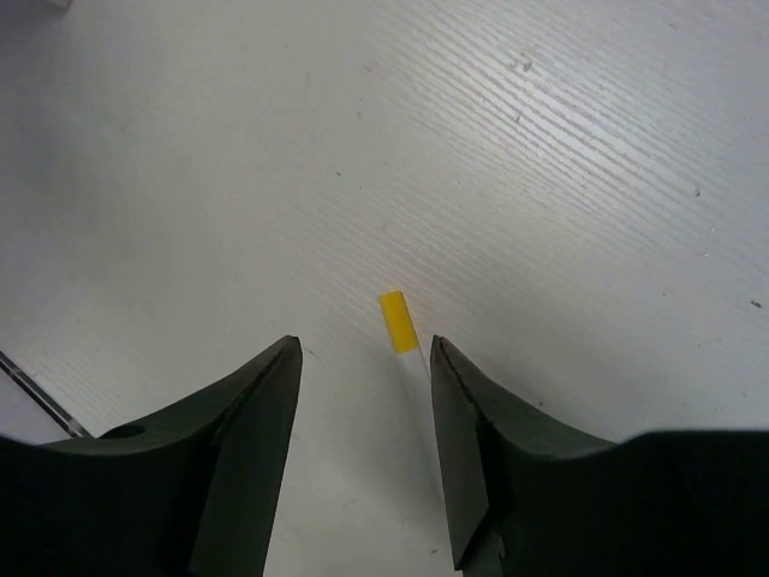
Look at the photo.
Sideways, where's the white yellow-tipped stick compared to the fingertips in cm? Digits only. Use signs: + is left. -1.6
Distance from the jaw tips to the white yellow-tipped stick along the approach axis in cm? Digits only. 5.1
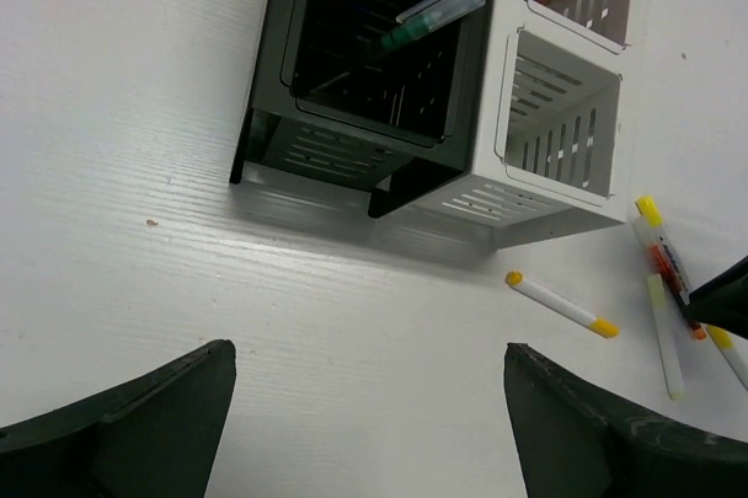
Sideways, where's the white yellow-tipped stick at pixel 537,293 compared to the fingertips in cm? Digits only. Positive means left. -13.3
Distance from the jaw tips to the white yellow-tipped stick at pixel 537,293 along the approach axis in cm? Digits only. 18.1
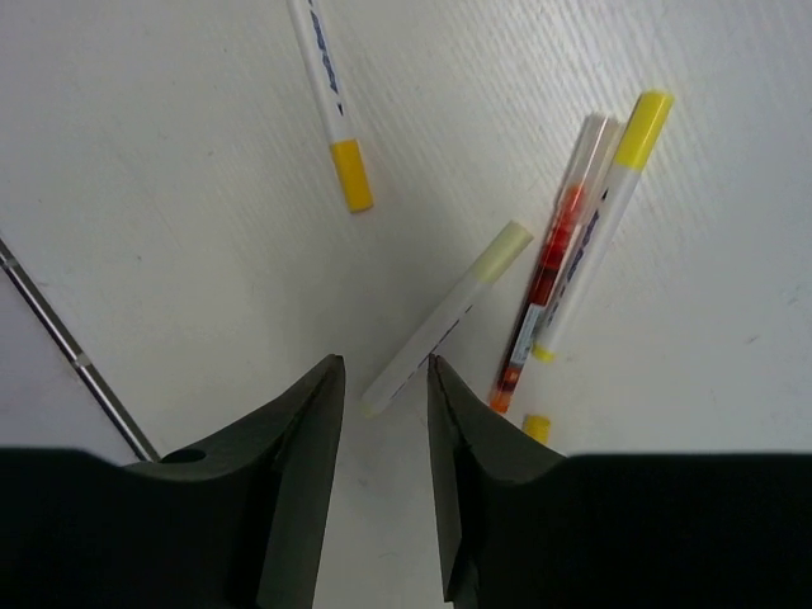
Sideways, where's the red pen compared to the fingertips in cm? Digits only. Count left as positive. -8.6
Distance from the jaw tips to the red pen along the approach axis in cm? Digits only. 10.4
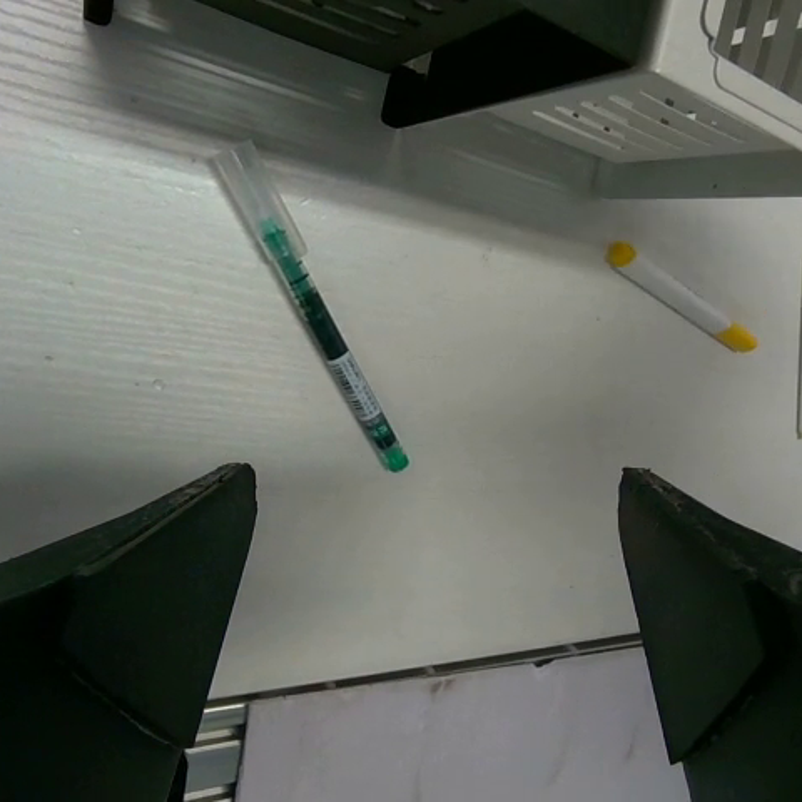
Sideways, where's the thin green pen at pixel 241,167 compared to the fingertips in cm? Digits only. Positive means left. 7.0
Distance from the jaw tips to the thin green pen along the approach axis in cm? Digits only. 12.3
